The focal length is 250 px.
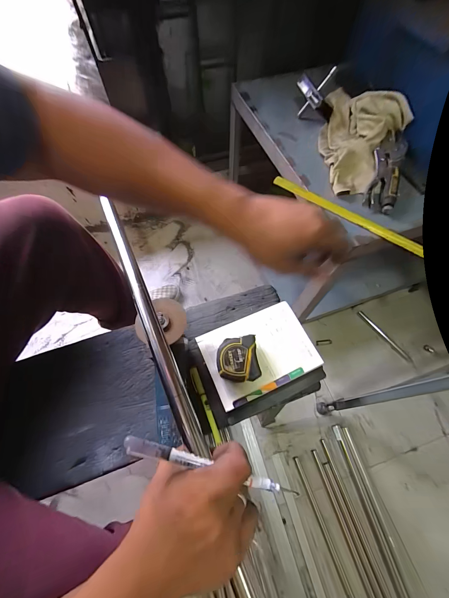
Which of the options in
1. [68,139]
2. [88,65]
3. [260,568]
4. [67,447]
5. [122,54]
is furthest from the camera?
[88,65]

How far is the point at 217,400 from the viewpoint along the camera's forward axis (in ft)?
1.501

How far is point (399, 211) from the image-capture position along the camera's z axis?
47.2cm

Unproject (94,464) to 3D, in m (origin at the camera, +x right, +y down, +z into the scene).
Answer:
(-0.220, 0.280, 0.416)

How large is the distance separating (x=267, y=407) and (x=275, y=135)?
0.600m

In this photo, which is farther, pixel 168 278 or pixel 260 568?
pixel 168 278

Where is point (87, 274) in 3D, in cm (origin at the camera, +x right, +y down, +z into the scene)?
(-27.4, -4.8, 49.1)

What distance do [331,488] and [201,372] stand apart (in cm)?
58.6

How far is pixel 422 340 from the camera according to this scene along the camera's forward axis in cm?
89.5

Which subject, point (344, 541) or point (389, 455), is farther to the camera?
point (389, 455)

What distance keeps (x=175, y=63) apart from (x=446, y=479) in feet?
4.956

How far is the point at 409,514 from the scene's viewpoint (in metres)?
0.679

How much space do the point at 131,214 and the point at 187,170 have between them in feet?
3.129

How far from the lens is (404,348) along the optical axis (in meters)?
0.888

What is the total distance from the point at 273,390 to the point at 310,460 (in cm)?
46.7

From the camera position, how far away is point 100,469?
0.411 metres

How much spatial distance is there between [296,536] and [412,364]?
2.131 feet

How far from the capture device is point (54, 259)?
17.84 inches

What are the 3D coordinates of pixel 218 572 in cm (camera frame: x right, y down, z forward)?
(-0.4, 21.9, 19.7)

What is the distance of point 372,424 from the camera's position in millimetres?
783

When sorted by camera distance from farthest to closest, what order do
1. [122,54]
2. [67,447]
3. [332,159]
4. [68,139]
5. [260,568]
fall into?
[122,54]
[260,568]
[332,159]
[67,447]
[68,139]

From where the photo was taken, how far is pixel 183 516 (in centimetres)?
19.2

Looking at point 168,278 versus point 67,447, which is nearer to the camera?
point 67,447
